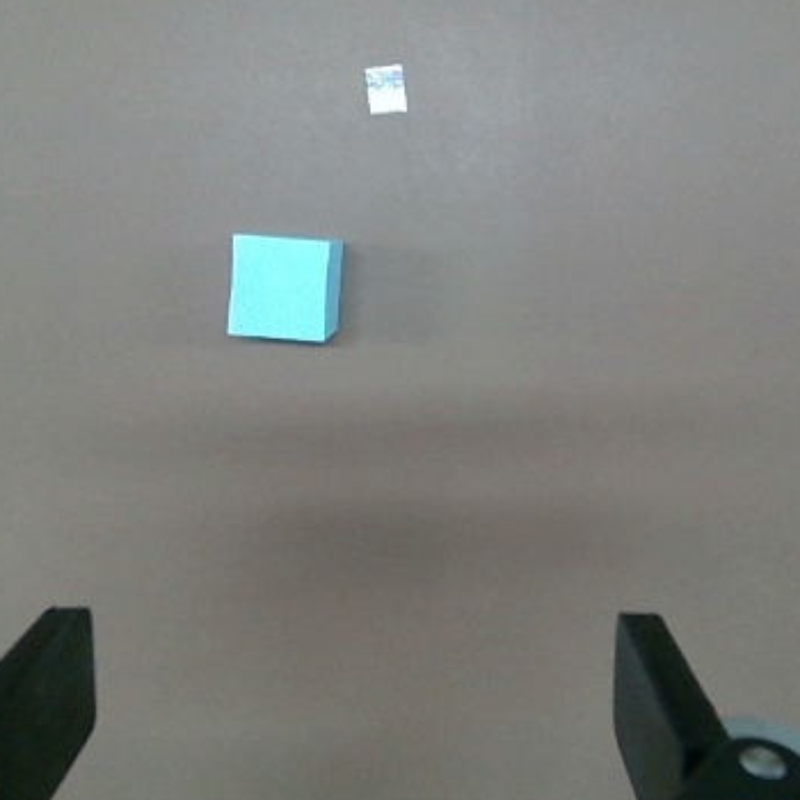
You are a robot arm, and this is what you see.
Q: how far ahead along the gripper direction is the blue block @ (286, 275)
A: about 0.371m
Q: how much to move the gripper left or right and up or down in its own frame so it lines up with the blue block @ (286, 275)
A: 0.066m to the left, 0.042m up
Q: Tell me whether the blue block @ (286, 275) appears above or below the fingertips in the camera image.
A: above
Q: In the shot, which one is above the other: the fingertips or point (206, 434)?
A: point (206, 434)
